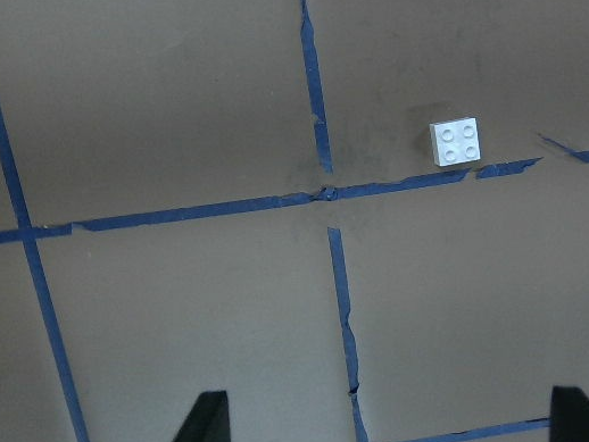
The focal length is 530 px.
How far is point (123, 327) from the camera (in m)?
0.434
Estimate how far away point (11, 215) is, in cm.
41.0
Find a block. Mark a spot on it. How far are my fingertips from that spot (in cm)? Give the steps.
Where the fingertips would meet: pixel (388, 405), depth ≈ 16.0 cm
Block: pixel (455, 142), depth ≈ 39.9 cm
Forward = object depth - fingertip depth = 39.9 - 16.0 = 23.9 cm
Right of the fingertips ≈ 6.7 cm
Down from the fingertips ≈ -11.0 cm
Total distance = sqrt(forward^2 + right^2 + down^2) = sqrt(23.9^2 + 6.7^2 + (-11.0)^2) = 27.1 cm
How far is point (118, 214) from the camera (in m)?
0.414
